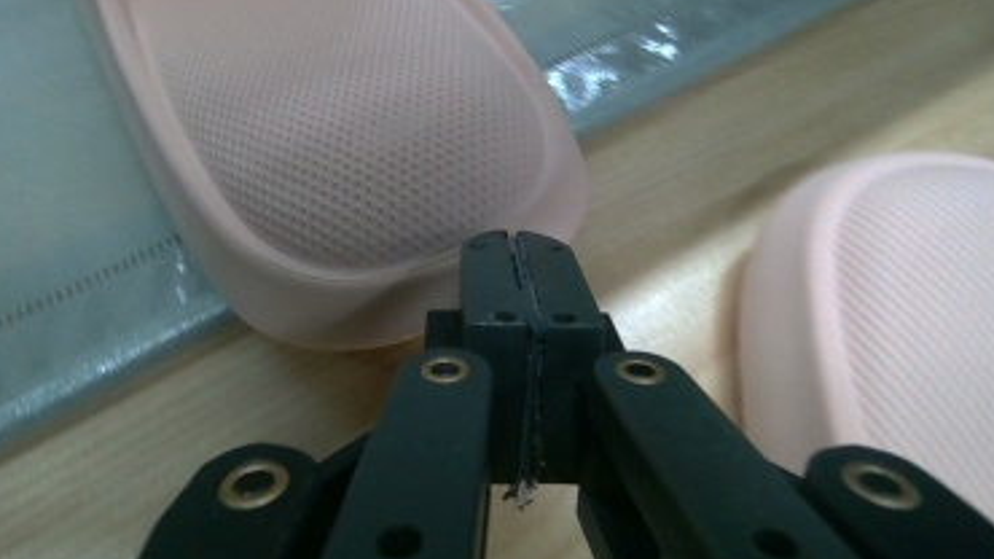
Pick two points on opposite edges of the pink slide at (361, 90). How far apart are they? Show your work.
Physical size ≈ 8.8 cm
Opposite edges: (164, 196), (498, 17)
Size in the image = √((498 - 164)² + (196 - 17)²) = 379 px
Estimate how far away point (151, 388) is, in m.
0.132
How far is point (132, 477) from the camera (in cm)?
12.3
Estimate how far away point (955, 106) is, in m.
0.180
